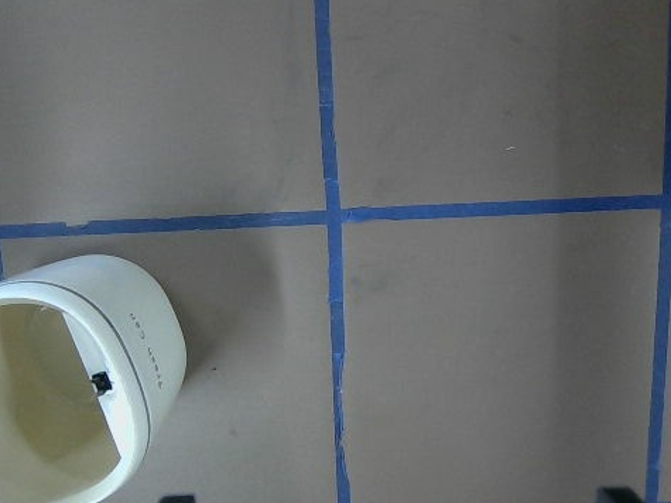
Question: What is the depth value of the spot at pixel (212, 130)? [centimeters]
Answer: 45.4 cm

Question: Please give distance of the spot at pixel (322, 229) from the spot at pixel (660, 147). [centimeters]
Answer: 24.2 cm

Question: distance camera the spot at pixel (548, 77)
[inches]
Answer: 17.5 in

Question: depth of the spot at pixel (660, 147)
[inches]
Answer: 17.7 in

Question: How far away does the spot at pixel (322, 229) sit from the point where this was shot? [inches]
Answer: 18.3 in

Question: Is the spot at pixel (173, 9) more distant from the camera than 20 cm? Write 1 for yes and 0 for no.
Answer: 1

